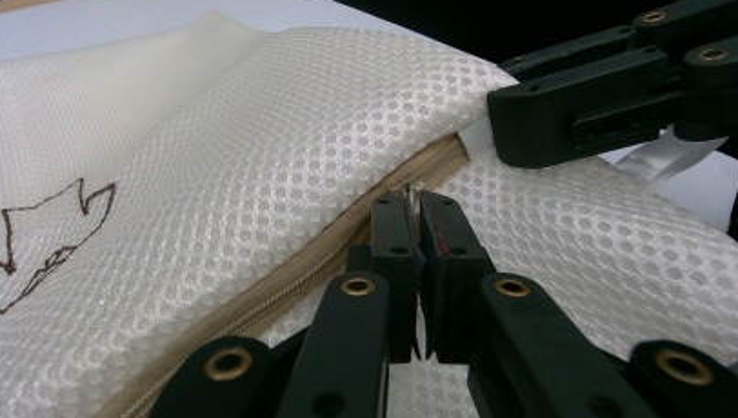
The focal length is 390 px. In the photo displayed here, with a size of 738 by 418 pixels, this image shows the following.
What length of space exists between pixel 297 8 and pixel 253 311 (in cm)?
35.5

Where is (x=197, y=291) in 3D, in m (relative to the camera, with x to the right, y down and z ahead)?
(-0.048, 0.023, 0.109)

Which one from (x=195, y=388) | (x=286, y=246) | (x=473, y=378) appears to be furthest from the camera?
(x=286, y=246)

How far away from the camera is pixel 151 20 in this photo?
341 mm

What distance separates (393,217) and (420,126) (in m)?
0.040

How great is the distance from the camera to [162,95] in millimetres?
256

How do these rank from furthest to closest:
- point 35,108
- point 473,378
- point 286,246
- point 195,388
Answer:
point 35,108
point 286,246
point 473,378
point 195,388

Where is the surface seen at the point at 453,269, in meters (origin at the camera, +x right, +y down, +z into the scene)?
(0.016, 0.011, 0.074)

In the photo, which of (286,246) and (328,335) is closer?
(328,335)

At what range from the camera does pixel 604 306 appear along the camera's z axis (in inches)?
3.58

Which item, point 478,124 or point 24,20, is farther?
point 24,20

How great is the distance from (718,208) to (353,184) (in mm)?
258

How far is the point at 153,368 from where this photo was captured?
0.099 metres

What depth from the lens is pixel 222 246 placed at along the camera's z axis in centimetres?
11.7

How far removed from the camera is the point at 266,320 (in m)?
0.107

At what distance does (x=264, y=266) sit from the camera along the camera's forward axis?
0.102m

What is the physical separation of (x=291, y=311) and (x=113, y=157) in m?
0.166

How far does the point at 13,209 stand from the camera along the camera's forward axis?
0.186 metres

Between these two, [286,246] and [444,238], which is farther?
[286,246]

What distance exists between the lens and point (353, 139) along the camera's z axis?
0.121 metres

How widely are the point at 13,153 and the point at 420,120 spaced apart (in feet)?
0.736

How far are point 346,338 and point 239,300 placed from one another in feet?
0.167

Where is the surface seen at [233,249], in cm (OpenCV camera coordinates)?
(-3.9, 1.2, 11.5)
